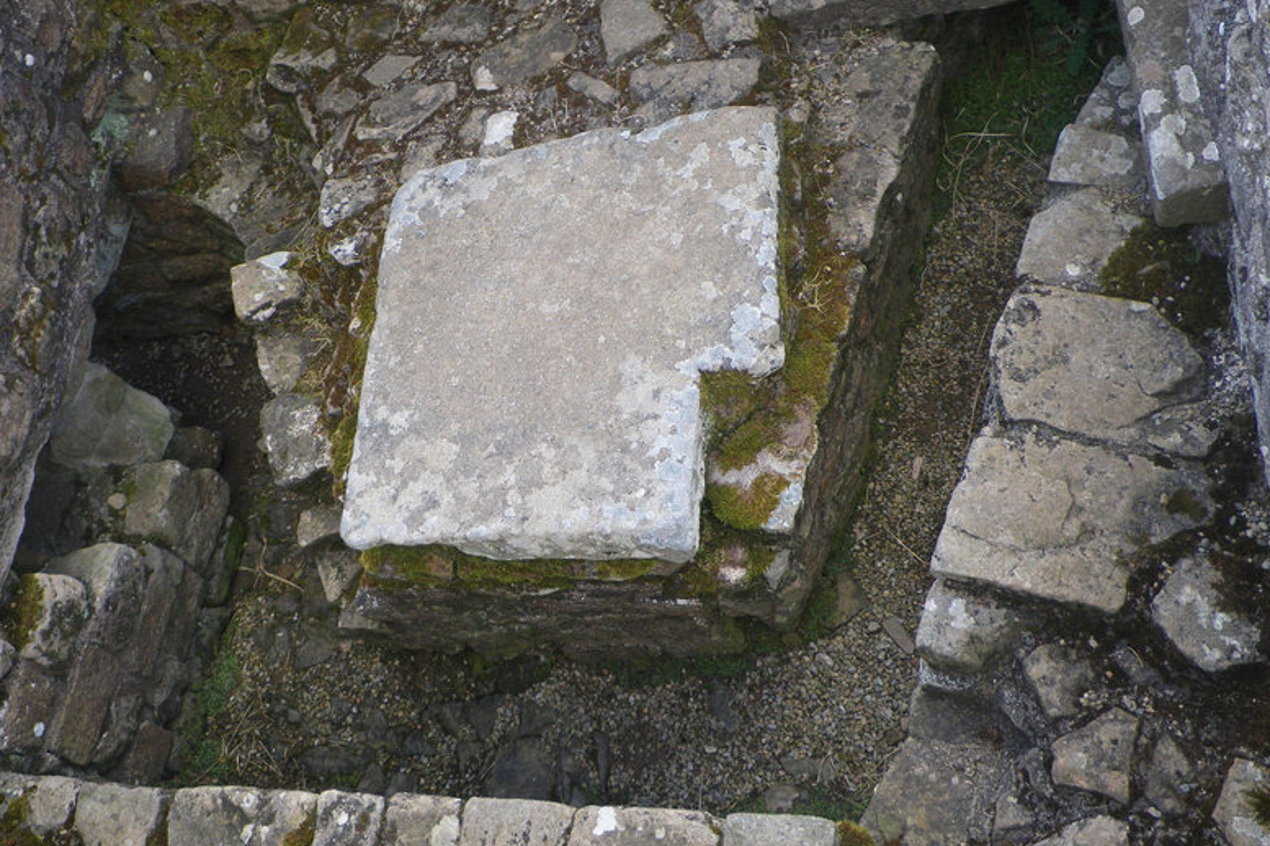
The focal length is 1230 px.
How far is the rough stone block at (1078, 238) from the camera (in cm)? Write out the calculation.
Endpoints: (1097, 189), (1034, 281)
True span ≈ 27.4 cm
Span in the image = √((1097 - 1034)² + (281 - 189)²) = 112 px
Depth = focal length · true span / span in the image = 1230 · 27.4 / 112 = 300.9 cm
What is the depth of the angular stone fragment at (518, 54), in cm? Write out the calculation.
Endpoints: (473, 84), (573, 30)
True span ≈ 33.5 cm
Span in the image = √((573 - 473)² + (84 - 30)²) = 114 px
Depth = focal length · true span / span in the image = 1230 · 33.5 / 114 = 361.4 cm
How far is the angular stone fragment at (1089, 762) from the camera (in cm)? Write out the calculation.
Endpoints: (1117, 707), (1117, 802)
True span ≈ 19.3 cm
Span in the image = 802 - 707 = 95 px
Depth = focal length · true span / span in the image = 1230 · 19.3 / 95 = 249.9 cm
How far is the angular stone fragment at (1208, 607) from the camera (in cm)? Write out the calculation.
Endpoints: (1178, 561), (1245, 665)
True span ≈ 25.2 cm
Span in the image = √((1245 - 1178)² + (665 - 561)²) = 124 px
Depth = focal length · true span / span in the image = 1230 · 25.2 / 124 = 250.0 cm
